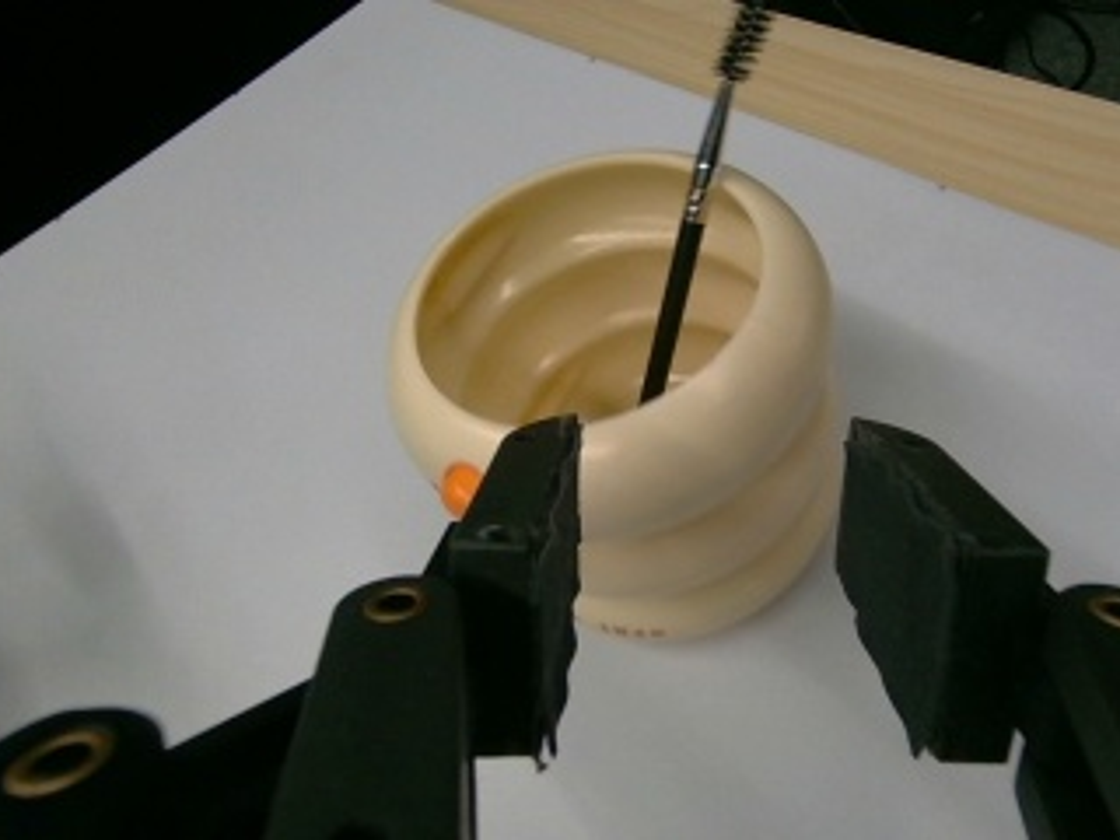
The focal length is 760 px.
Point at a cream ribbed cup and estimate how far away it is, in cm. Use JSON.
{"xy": [712, 463], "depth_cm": 14.6}
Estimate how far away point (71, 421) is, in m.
0.338
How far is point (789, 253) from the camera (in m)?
0.157
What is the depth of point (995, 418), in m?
0.235
